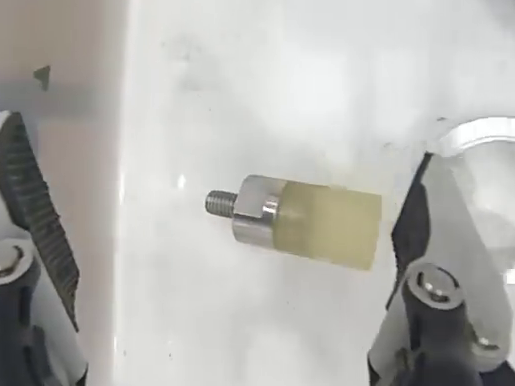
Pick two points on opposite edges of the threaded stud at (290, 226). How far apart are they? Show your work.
Physical span: about 2.5 cm
Edges: (285, 253), (299, 182)
Span in pixels = sqrt((299 - 285)^2 + (253 - 182)^2) = 72 px
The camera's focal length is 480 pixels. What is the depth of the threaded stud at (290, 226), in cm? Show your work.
Depth = focal length * physical span / span in pixels = 480 * 2.5 / 72 = 16.7 cm
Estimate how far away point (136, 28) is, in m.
0.200
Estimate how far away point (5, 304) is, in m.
0.081
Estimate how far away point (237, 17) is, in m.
0.181
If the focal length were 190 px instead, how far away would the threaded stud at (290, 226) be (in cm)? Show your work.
Depth = focal length * physical span / span in pixels = 190 * 2.5 / 72 = 6.6 cm
